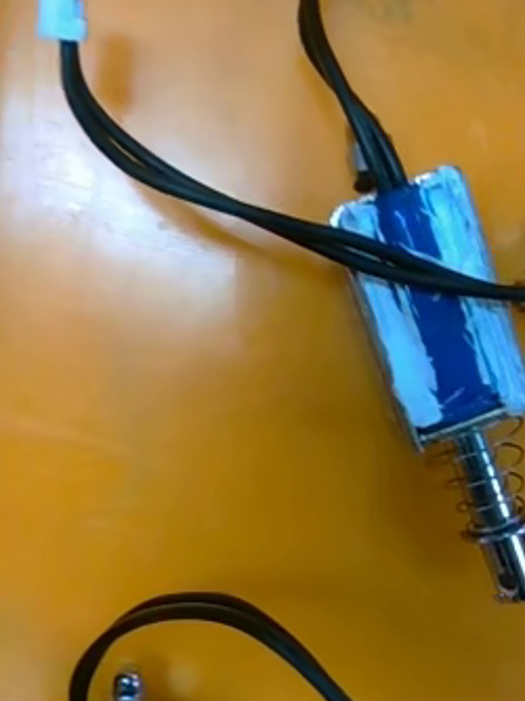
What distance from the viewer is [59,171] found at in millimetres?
110

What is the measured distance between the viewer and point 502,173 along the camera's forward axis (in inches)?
4.35

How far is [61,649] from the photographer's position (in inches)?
4.47

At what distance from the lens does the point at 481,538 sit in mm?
102

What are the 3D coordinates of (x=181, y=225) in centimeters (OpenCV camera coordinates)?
(-1.1, -1.6, 11.0)

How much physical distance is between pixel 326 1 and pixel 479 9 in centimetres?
1.9

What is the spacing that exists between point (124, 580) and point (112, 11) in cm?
7.6

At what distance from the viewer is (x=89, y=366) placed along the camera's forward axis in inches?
4.38

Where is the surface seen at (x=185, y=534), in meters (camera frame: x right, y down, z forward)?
(-0.011, 0.026, 0.112)

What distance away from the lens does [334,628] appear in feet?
0.371

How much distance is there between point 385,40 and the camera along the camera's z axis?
110 mm

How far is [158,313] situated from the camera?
0.111 m

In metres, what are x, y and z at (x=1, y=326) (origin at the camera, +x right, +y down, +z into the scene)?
(-0.036, -0.003, 0.111)

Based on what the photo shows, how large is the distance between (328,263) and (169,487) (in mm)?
37

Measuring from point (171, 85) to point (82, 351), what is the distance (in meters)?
0.036

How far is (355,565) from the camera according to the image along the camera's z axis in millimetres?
113

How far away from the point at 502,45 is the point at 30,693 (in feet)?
0.356
